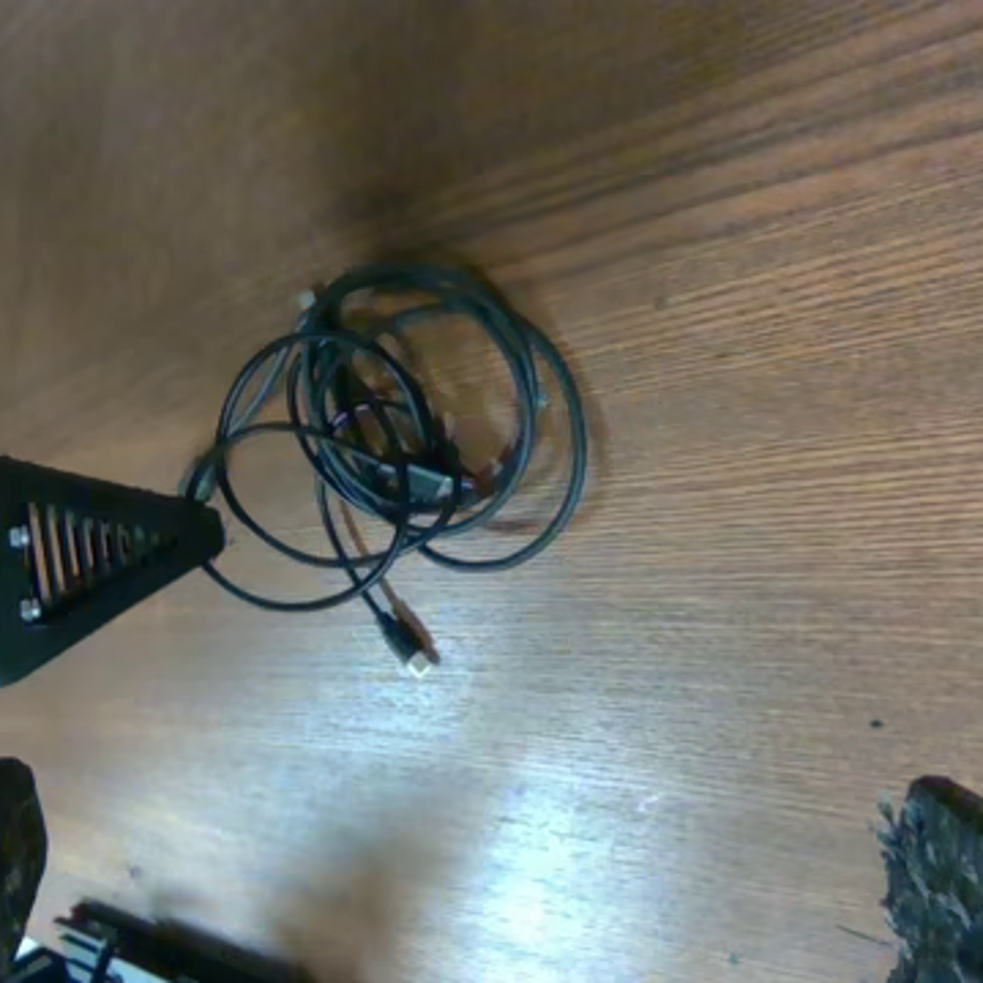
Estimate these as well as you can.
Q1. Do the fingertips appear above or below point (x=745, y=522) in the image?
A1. below

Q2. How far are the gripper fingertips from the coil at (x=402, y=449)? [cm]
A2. 23.1 cm

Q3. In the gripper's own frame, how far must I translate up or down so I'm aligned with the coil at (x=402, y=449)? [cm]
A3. down by 4.8 cm

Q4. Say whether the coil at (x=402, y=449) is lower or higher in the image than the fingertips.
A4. higher

